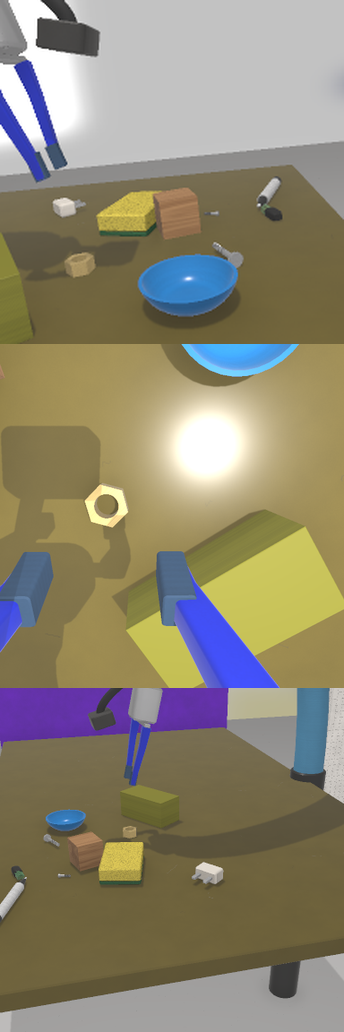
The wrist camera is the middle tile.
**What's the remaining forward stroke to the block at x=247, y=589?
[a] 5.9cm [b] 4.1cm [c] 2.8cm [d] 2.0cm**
[b]

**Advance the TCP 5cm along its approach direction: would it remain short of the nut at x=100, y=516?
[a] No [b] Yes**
[b]

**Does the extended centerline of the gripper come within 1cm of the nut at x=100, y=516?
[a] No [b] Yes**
[a]

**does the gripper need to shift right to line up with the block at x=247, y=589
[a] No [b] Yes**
[b]

